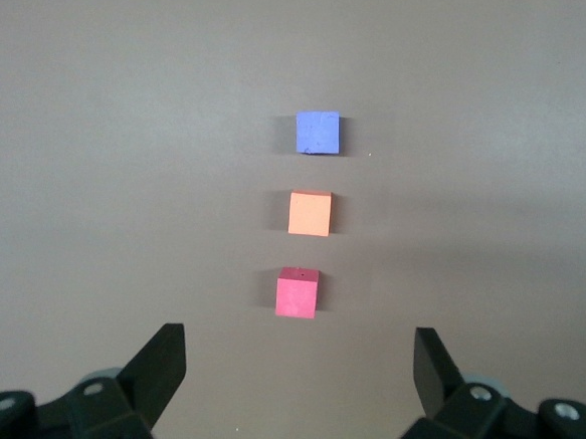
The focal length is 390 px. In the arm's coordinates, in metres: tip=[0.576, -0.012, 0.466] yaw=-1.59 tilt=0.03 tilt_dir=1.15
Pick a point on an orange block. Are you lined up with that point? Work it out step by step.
Orange block: pixel (309, 205)
Spot straight below the gripper: (325, 223)
Error right in the picture ≈ -0.024 m
Error up in the picture ≈ 0.027 m
Picture right, in the arm's axes = (cos(yaw), sin(yaw)) = (cos(-1.59), sin(-1.59)) = (-0.019, -1.000)
Picture up, in the arm's axes = (-sin(yaw), cos(yaw)) = (1.000, -0.019)
Move = error right * picture right + error up * picture up = -0.024 * (-0.019, -1.000) + 0.027 * (1.000, -0.019) = (0.027, 0.023) m
Target = tip + move = (0.576, -0.012) + (0.027, 0.023) = (0.603, 0.011) m
Distance to move = sqrt(0.027^2 + 0.023^2) = 0.035 m
Lined up (within 0.02 m)? 0.035 >= 0.02, so no
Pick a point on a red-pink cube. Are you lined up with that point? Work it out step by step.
Red-pink cube: pixel (296, 282)
Spot straight below the gripper: (325, 223)
Error right in the picture ≈ -0.046 m
Error up in the picture ≈ -0.093 m
Picture right, in the arm's axes = (cos(yaw), sin(yaw)) = (cos(-1.59), sin(-1.59)) = (-0.019, -1.000)
Picture up, in the arm's axes = (-sin(yaw), cos(yaw)) = (1.000, -0.019)
Move = error right * picture right + error up * picture up = -0.046 * (-0.019, -1.000) + (-0.093) * (1.000, -0.019) = (-0.092, 0.048) m
Target = tip + move = (0.576, -0.012) + (-0.092, 0.048) = (0.484, 0.036) m
Distance to move = sqrt((-0.092)^2 + 0.048^2) = 0.104 m
Lined up (within 0.02 m)? 0.104 >= 0.02, so no
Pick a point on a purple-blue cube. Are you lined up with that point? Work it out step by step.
Purple-blue cube: pixel (318, 127)
Spot straight below the gripper: (325, 223)
Error right in the picture ≈ -0.009 m
Error up in the picture ≈ 0.140 m
Picture right, in the arm's axes = (cos(yaw), sin(yaw)) = (cos(-1.59), sin(-1.59)) = (-0.019, -1.000)
Picture up, in the arm's axes = (-sin(yaw), cos(yaw)) = (1.000, -0.019)
Move = error right * picture right + error up * picture up = -0.009 * (-0.019, -1.000) + 0.140 * (1.000, -0.019) = (0.140, 0.006) m
Target = tip + move = (0.576, -0.012) + (0.140, 0.006) = (0.716, -0.006) m
Distance to move = sqrt(0.140^2 + 0.006^2) = 0.140 m
Lined up (within 0.02 m)? 0.140 >= 0.02, so no
